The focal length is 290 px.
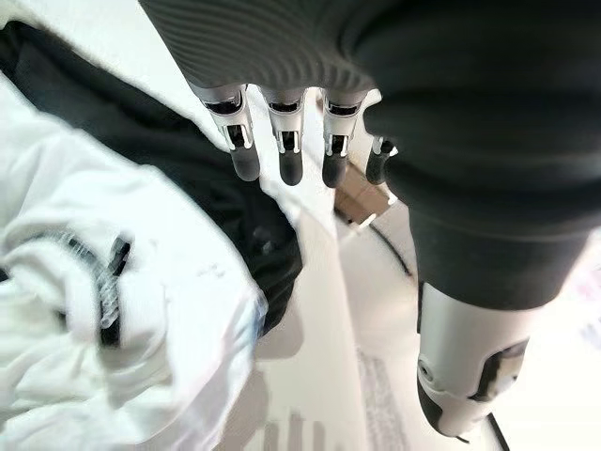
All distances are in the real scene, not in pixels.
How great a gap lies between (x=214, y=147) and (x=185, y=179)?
4.8 cm

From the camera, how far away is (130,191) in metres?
0.225

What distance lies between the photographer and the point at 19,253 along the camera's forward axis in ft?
0.572

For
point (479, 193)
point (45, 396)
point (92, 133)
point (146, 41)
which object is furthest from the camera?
point (146, 41)

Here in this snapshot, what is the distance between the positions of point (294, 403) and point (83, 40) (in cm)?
54.5

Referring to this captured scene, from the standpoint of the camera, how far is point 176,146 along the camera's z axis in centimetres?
27.1

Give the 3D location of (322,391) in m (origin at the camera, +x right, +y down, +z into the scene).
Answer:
(0.018, 0.171, 0.332)

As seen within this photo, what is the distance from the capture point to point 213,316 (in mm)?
202

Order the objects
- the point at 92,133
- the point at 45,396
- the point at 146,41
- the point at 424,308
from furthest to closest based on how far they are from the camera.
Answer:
the point at 146,41, the point at 92,133, the point at 45,396, the point at 424,308

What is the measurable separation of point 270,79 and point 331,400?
1.132 ft

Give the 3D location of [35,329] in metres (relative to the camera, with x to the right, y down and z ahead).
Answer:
(-0.159, 0.052, 0.170)

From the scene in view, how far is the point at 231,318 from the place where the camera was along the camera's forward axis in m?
0.208

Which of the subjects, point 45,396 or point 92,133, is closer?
point 45,396

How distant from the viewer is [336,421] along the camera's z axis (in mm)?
328

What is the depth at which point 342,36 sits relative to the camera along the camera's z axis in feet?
0.188

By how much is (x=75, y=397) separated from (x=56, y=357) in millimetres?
26

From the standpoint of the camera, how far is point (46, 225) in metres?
0.192

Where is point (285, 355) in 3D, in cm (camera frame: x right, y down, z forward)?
(-2.2, 12.4, 31.6)

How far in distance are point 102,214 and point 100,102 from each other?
0.609 feet

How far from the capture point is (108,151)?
0.244 m

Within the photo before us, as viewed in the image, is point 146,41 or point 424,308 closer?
point 424,308
